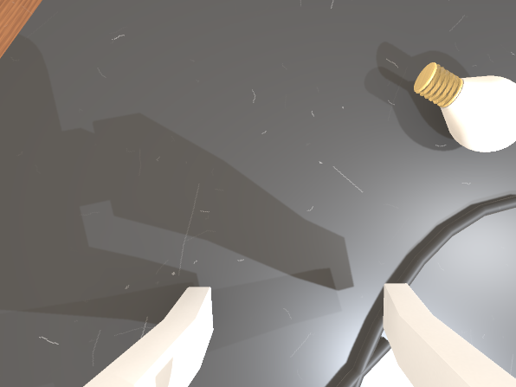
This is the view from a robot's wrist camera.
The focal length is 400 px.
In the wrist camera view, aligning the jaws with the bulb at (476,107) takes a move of 70mm right and 72mm up.
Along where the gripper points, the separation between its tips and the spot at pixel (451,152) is 46mm.
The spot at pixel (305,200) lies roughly 42mm from the fingertips.
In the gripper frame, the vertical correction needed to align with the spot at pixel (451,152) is 51mm up.
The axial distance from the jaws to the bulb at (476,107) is 23mm.
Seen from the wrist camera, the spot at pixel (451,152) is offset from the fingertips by 70mm right.
